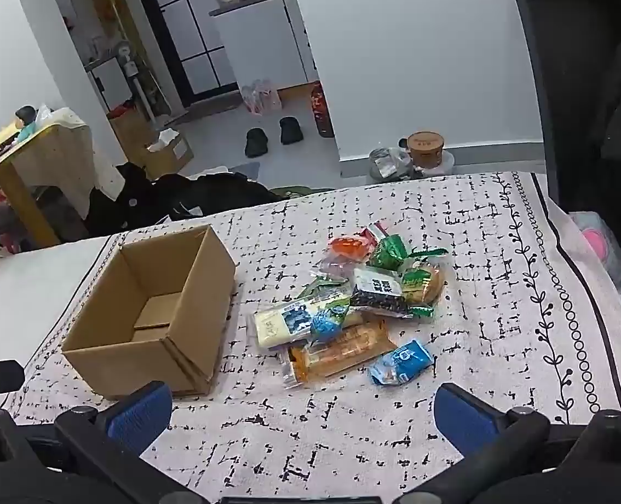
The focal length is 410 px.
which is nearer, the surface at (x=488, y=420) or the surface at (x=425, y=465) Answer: The surface at (x=488, y=420).
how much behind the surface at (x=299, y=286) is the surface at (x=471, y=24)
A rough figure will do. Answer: 665 millimetres.
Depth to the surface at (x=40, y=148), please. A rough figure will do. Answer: 1247 millimetres.
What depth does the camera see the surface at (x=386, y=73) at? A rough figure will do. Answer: 1375 millimetres.
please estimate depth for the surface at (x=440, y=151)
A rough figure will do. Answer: 1385 millimetres.
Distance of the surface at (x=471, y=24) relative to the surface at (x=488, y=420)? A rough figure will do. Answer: 1479 millimetres.
